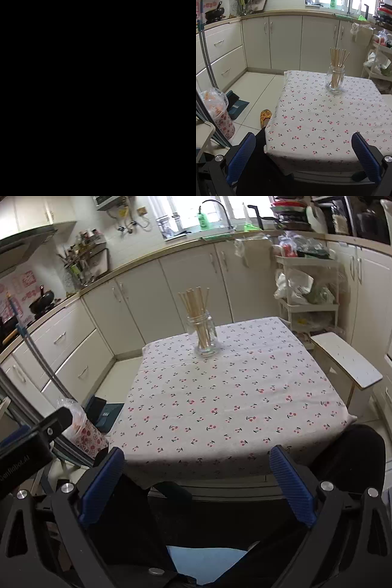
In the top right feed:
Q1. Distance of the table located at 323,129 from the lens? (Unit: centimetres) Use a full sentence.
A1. The camera is separated from the table located at 323,129 by 37.7 centimetres.

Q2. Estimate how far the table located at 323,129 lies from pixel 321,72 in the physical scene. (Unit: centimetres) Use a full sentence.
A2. The straight-line distance between pixel 321,72 and the table located at 323,129 is 108.5 centimetres.

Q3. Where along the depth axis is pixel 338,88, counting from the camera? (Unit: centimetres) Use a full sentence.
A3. Pixel 338,88 sits 54.6 centimetres from the camera.

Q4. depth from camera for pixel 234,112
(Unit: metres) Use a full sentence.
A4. Along the camera's viewing axis, pixel 234,112 is 0.931 metres out.

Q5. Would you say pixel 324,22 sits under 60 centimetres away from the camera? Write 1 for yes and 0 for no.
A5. 0

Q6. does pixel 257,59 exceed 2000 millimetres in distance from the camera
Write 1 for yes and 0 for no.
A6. 0

